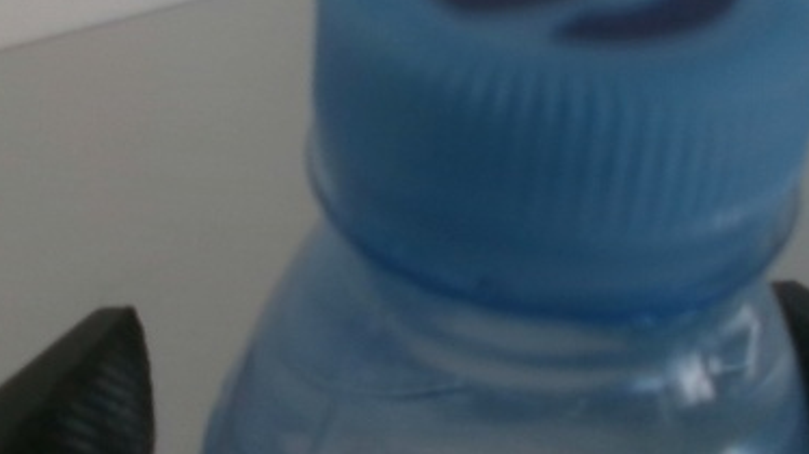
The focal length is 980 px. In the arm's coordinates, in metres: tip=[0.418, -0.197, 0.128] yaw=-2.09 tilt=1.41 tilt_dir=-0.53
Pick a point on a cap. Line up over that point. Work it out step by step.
Cap: at (569, 72)
Where the gripper would land: below the image
Error right in the image ≈ 0.053 m
Error up in the image ≈ 0.222 m
Image right, in the arm's axes = (cos(yaw), sin(yaw)) = (cos(-2.09), sin(-2.09)) = (-0.496, -0.868)
Image up, in the arm's axes = (-sin(yaw), cos(yaw)) = (0.868, -0.496)
Move = error right * image right + error up * image up = 0.053 * (-0.496, -0.868) + 0.222 * (0.868, -0.496) = (0.166, -0.156) m
Target = tip + move = (0.418, -0.197) + (0.166, -0.156) = (0.584, -0.353) m
Length of the move = sqrt(0.166^2 + (-0.156)^2) = 0.228 m
Lined up before moving (within 0.02 m)? 0.228 >= 0.02, so no
